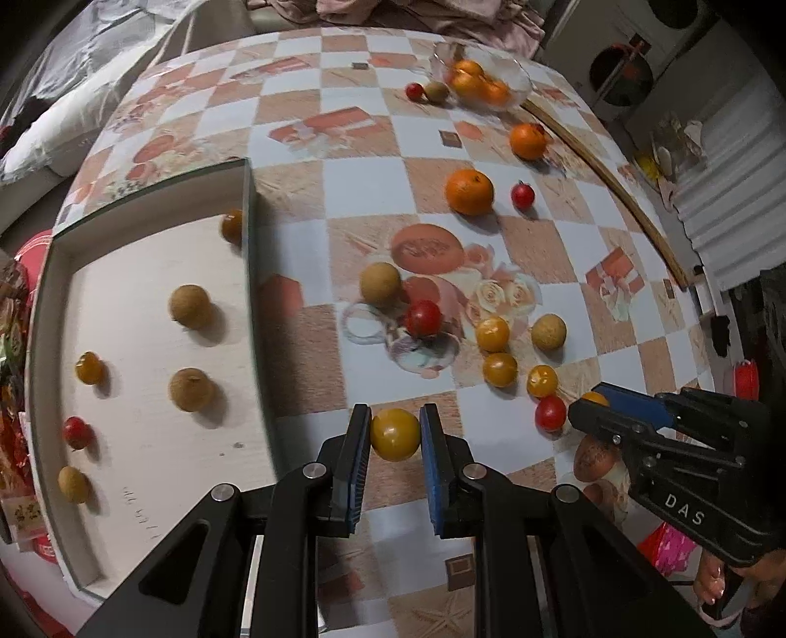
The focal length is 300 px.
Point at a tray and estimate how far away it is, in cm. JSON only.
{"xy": [147, 353], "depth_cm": 14.7}
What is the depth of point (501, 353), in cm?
17.8
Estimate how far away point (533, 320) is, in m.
0.203
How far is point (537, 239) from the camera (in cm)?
22.4
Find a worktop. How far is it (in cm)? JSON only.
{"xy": [540, 255], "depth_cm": 22.0}
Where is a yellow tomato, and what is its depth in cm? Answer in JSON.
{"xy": [395, 434], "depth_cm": 10.9}
